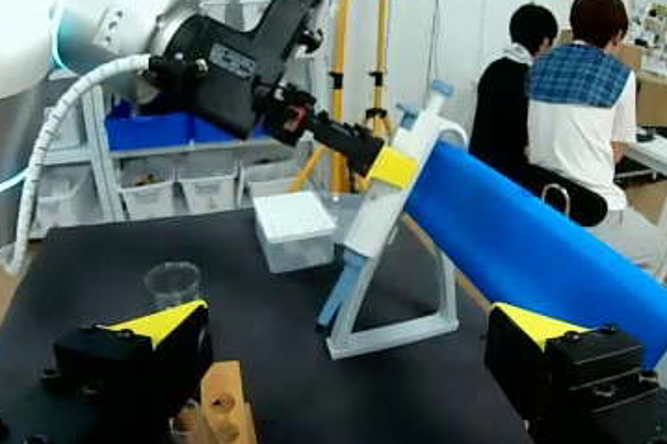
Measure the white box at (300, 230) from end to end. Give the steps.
True size: about 10.8 cm
Endpoints: (259, 237), (333, 225)
Size in pixels = sqrt((333 - 259)^2 + (237 - 225)^2) = 75 px
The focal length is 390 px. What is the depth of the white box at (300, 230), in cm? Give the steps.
Depth = focal length * true size / size in pixels = 390 * 10.8 / 75 = 56.2 cm
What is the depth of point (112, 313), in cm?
44.1
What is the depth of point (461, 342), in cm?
43.7
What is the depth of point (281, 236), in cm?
54.1
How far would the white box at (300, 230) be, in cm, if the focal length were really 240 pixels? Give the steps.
Depth = focal length * true size / size in pixels = 240 * 10.8 / 75 = 34.6 cm
